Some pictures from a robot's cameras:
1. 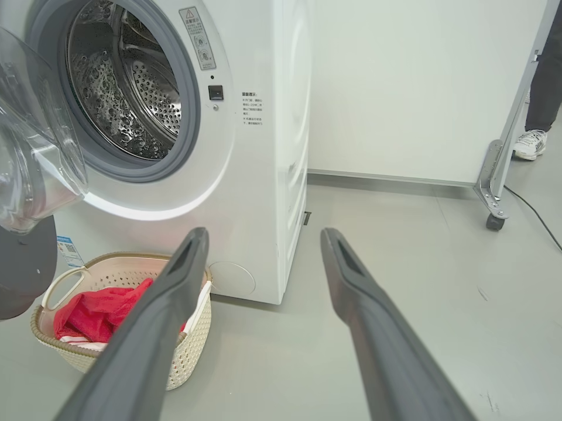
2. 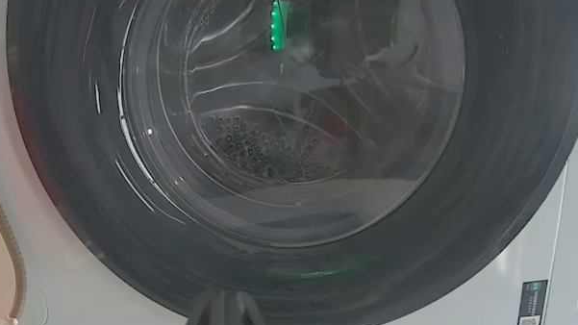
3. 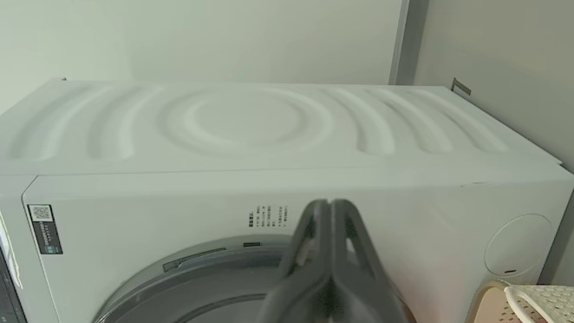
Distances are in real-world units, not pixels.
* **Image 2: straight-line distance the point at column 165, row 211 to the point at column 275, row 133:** 139 millimetres
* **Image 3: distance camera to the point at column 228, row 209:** 512 millimetres
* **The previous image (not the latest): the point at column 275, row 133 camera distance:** 500 millimetres
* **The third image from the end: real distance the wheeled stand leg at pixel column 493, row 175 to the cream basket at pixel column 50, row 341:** 1272 millimetres
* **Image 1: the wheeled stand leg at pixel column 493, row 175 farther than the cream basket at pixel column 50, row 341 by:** 599 millimetres
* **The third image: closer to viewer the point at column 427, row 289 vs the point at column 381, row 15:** The point at column 427, row 289
